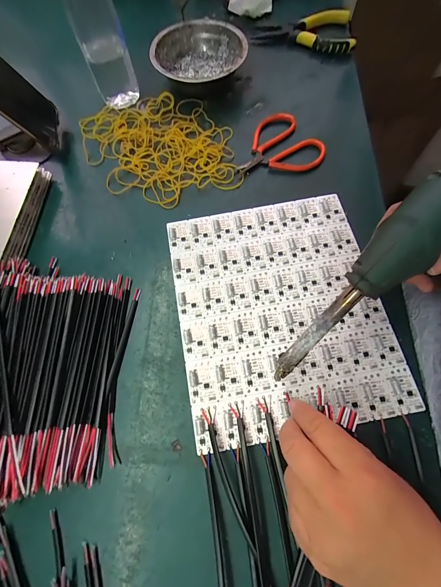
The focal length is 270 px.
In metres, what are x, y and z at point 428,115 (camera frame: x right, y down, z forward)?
(0.570, -0.488, 0.739)

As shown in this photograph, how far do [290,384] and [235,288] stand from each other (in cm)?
10.8

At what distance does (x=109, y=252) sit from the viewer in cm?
30.6

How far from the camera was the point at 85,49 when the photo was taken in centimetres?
33.6

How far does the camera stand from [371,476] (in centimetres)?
16.0

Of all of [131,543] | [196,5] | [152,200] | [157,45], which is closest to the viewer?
[131,543]

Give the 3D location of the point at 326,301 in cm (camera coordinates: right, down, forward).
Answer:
(10.9, 0.8, 27.6)

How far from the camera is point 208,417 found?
0.242m

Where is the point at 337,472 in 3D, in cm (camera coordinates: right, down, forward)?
(7.2, 11.1, 16.7)

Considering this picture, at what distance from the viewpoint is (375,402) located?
0.793 ft

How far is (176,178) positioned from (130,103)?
0.159 m

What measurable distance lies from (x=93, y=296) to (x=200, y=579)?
0.247m

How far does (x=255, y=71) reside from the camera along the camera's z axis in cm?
38.8

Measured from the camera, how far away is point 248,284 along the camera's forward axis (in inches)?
11.26

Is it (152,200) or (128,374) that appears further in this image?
(152,200)

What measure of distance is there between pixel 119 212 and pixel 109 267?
0.237 ft

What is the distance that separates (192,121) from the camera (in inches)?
14.31

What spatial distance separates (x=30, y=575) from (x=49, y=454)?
0.295ft

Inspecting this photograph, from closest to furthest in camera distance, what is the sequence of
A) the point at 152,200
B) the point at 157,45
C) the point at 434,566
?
1. the point at 434,566
2. the point at 152,200
3. the point at 157,45

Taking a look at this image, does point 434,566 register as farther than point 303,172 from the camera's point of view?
No

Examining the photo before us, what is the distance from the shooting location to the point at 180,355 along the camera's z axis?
10.45 inches

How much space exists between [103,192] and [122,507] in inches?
13.01

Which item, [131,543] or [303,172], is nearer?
[131,543]
